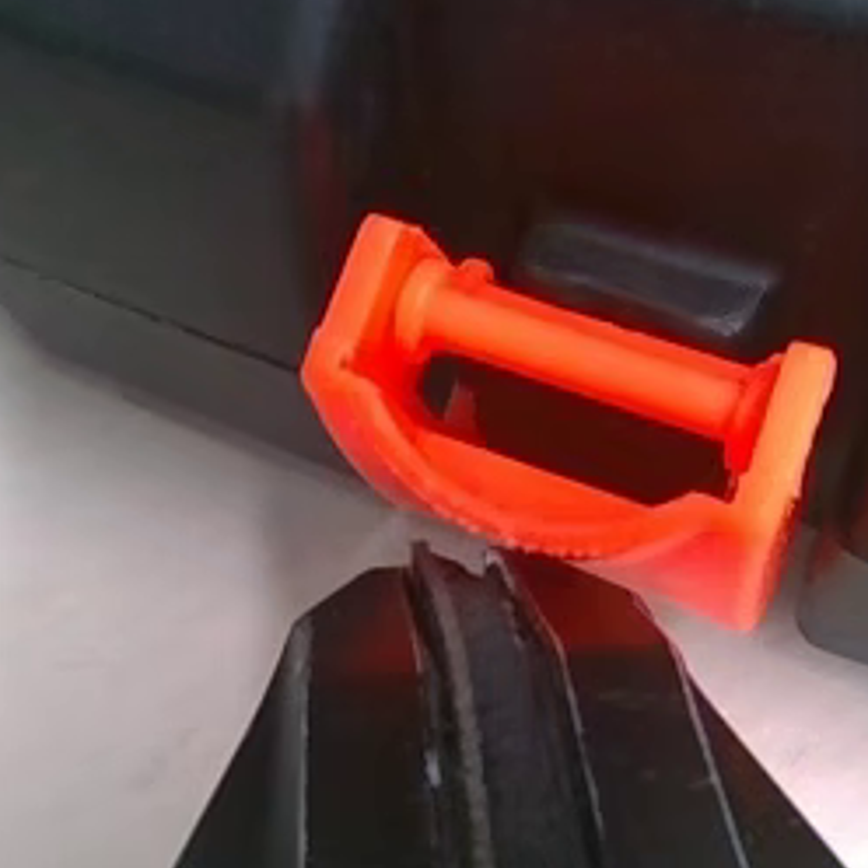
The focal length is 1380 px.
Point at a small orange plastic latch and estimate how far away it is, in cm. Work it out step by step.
Location: (411, 306)
Edge pixels: (313, 346), (799, 492)
Span in the image = √((799 - 313)² + (492 - 346)²) = 507 px
Real span ≈ 2.8 cm
Depth = focal length × real span / span in the image = 1380 × 2.8 / 507 = 7.6 cm
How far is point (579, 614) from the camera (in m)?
0.083
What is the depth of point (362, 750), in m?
0.069
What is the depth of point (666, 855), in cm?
6.3
